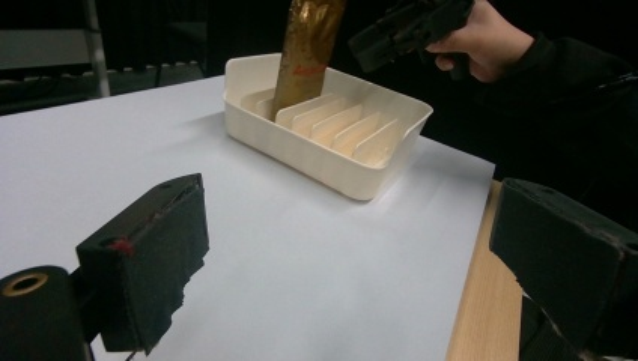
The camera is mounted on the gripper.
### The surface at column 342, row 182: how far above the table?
2.0 centimetres

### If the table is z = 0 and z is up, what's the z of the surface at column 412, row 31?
17.0 centimetres

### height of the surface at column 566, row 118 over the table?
12.4 centimetres

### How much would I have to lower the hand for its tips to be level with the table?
14.0 centimetres

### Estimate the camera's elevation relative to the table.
20.5 centimetres

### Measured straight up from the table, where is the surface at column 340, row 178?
2.5 centimetres

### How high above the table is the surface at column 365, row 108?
6.1 centimetres

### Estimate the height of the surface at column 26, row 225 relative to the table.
0.0 centimetres

